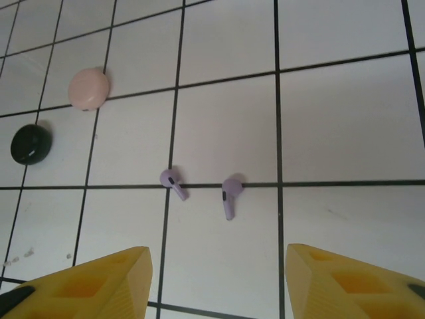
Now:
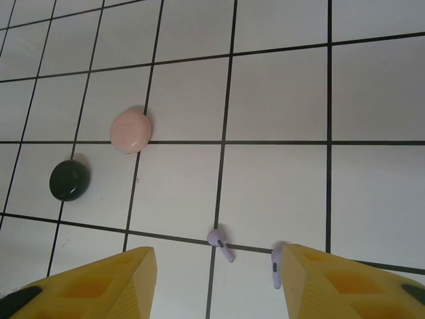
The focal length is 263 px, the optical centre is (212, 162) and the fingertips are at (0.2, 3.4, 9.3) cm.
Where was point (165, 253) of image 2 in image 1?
[121, 201]
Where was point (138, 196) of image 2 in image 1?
[96, 151]
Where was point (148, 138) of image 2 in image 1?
[105, 94]
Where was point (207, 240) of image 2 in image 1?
[161, 182]
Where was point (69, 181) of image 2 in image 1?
[29, 144]
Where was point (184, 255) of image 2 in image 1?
[140, 201]
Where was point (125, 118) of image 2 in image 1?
[83, 75]
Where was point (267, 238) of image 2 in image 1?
[220, 174]
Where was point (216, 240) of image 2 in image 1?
[167, 178]
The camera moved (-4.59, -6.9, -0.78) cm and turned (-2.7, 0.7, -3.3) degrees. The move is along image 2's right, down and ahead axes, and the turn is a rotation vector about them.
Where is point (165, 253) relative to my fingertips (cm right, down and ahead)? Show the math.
Same point in image 1: (121, 201)
Lens distortion: small
With the camera's turn undone = (121, 201) rotated by (2.7, -0.7, 3.3) degrees = (116, 183)
Parallax in y = 183 − 253 = -70 px
Pixels from centre = 183 − 162 = 21 px
Depth = (focal length × move down − pixels from centre × move ahead) / parallax = (263 × (-6.9) − 21 × (-0.78)) / (-70) = (-1814.7 − (-16.38)) / (-70) = -1798.32 / (-70) = 25.7 cm
Right of the camera = (x − centre x) × depth / focal length = (165 − 212) × 25.7 / 263 = -4.6 cm
Down from the camera = (y − centre y) × depth / focal length = (253 − 162) × 25.7 / 263 = 8.9 cm
Offset = (right, down, depth) − fingertips = (-4.6, 8.9, 25.7) − (0.2, 3.4, 9.3) = (-4.8, 5.5, 16.4) cm
Between the fingers? no
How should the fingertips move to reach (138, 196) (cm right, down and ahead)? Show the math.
Same point in image 1: (96, 151)
Lens distortion: small
With the camera's turn undone = (96, 151) rotated by (2.7, -0.7, 3.3) degrees = (93, 132)
Parallax in y = 132 − 196 = -64 px
Pixels from centre = 132 − 162 = -30 px
Depth = (focal length × move down − pixels from centre × move ahead) / parallax = (263 × (-6.9) − (-30) × (-0.78)) / (-64) = (-1814.7 − 23.4) / (-64) = -1838.1 / (-64) = 28.7 cm
Right of the camera = (x − centre x) × depth / focal length = (138 − 212) × 28.7 / 263 = -8.1 cm
Down from the camera = (y − centre y) × depth / focal length = (196 − 162) × 28.7 / 263 = 3.7 cm
Offset = (right, down, depth) − fingertips = (-8.1, 3.7, 28.7) − (0.2, 3.4, 9.3) = (-8.3, 0.3, 19.4) cm
Between the fingers? no
